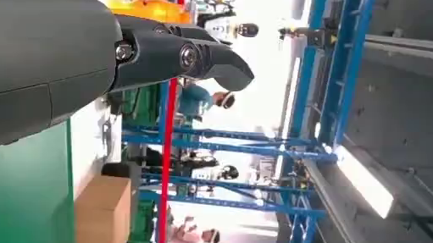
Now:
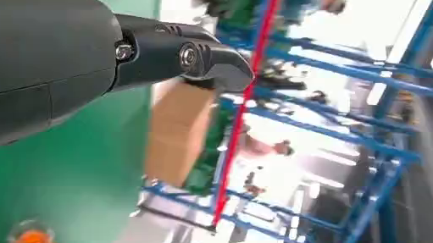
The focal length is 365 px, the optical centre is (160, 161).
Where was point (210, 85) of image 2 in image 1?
[127, 174]
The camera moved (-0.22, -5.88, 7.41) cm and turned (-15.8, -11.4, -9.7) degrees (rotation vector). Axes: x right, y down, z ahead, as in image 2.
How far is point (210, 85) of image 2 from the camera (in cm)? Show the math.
Same point in image 1: (127, 174)
Lens distortion: small
Corrected for the turn = (127, 174) rotated by (15.8, 11.4, 9.7) degrees = (207, 72)
Parallax in y = 72 − 85 = -13 px
Pixels from centre = 72 − 161 = -89 px
Depth = (focal length × move down − pixels from centre × move ahead) / parallax = (365 × (-5.88) − (-89) × 7.41) / (-13) = (-2146.2 − (-659.49)) / (-13) = -1486.71 / (-13) = 114.4 cm
